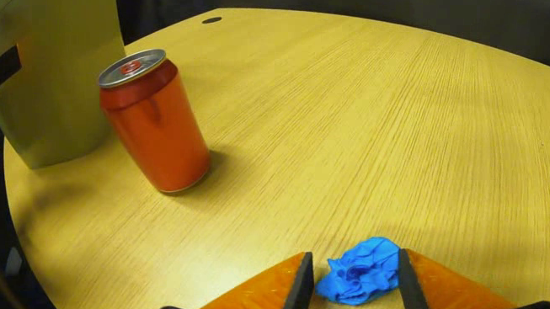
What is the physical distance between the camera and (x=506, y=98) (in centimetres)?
26.0

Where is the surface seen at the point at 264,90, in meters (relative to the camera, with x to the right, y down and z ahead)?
(-0.015, -0.084, 0.317)

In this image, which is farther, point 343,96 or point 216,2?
point 216,2

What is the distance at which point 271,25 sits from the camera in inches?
20.47

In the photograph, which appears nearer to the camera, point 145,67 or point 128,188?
point 145,67

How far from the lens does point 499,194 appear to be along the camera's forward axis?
163mm

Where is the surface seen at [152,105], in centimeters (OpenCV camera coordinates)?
(-7.8, -3.4, 16.0)

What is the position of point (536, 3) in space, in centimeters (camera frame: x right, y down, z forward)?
(48.4, -36.1, 27.8)

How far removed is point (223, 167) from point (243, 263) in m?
0.096

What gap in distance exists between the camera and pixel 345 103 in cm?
28.1

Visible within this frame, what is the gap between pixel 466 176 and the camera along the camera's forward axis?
0.185 metres

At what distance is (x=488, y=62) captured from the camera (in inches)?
13.43

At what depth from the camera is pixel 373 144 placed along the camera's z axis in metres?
0.229

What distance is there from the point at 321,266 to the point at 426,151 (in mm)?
145

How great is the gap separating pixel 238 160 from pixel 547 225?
10.41 inches

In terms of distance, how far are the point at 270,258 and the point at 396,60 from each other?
13.69 inches

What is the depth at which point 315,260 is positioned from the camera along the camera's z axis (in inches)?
6.13

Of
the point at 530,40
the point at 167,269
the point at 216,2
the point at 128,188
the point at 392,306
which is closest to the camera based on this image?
the point at 392,306

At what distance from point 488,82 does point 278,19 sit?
0.452m

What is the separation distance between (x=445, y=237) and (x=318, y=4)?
2.221 ft

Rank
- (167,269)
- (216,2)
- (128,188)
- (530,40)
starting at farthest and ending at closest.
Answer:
1. (216,2)
2. (530,40)
3. (128,188)
4. (167,269)

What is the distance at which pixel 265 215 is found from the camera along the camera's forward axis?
18.9cm

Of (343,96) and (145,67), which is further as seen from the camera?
(343,96)
